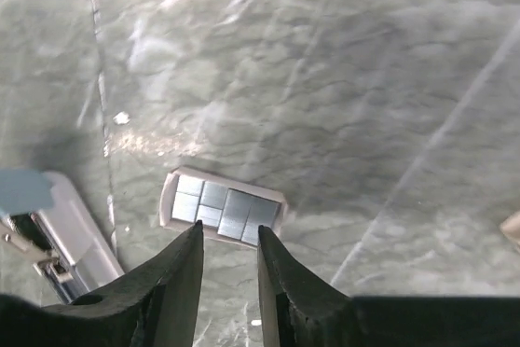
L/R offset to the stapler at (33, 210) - left: 9 centimeters
